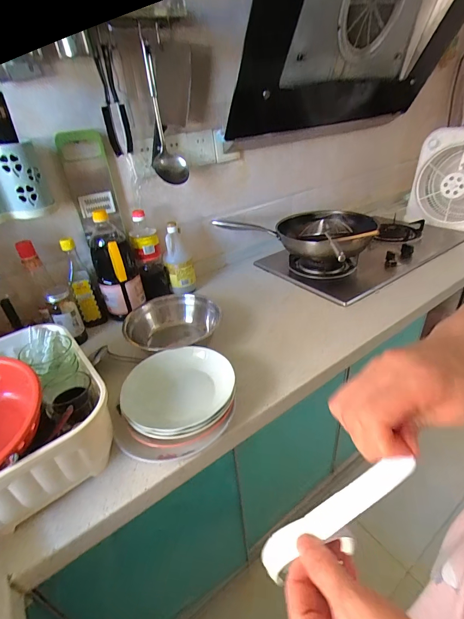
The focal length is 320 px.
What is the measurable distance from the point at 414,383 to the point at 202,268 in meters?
0.93

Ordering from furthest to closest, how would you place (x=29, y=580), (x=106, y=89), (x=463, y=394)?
(x=106, y=89) → (x=29, y=580) → (x=463, y=394)

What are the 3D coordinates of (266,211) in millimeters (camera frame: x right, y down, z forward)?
(124, -352, 1143)

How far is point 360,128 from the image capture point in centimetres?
121.4

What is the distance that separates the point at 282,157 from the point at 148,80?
0.50 meters

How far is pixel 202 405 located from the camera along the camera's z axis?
22.13 inches

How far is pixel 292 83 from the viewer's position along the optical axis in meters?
0.86

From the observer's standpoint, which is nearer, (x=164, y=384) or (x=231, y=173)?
(x=164, y=384)

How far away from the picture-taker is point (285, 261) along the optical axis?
1.06 metres

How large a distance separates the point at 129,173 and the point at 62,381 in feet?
1.81

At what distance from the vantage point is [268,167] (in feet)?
3.66

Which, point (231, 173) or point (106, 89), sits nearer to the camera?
point (106, 89)

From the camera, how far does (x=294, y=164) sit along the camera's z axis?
1.17m

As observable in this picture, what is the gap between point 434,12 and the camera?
99.3 cm

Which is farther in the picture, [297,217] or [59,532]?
[297,217]

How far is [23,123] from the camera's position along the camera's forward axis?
0.68 meters

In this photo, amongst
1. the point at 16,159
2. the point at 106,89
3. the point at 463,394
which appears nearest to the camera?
the point at 463,394

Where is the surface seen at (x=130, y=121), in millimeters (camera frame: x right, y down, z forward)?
(-246, -454, 768)

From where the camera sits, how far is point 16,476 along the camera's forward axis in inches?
15.40

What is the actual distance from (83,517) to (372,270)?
3.150 ft

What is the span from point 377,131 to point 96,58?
108.4 cm

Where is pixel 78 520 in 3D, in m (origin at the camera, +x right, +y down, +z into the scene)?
(-0.220, 0.302, 0.454)

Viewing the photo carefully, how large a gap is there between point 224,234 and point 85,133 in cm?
46.3
